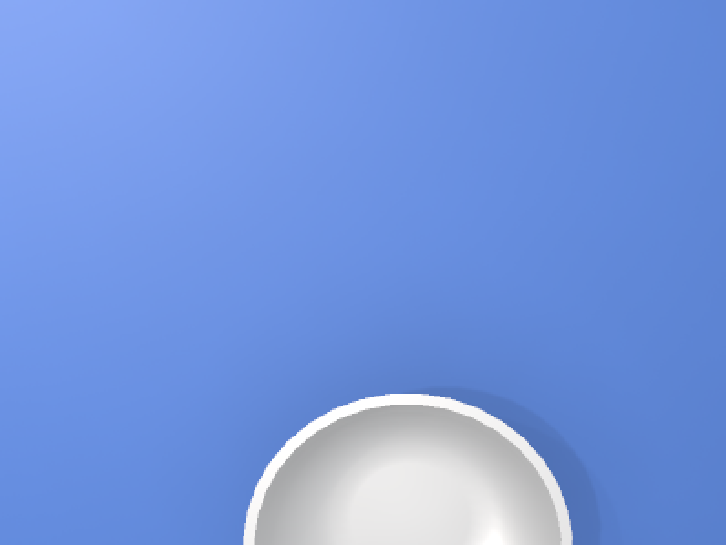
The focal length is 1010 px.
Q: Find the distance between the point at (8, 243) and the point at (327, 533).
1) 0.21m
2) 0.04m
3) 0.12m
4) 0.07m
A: 3)
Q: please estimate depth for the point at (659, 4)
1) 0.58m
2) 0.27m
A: 2)
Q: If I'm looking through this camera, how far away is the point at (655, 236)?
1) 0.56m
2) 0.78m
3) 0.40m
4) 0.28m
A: 4)
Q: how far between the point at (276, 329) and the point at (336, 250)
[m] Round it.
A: 0.03m.
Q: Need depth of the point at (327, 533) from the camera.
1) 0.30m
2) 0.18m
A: 1)
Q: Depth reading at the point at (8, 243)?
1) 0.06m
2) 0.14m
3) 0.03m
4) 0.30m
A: 4)
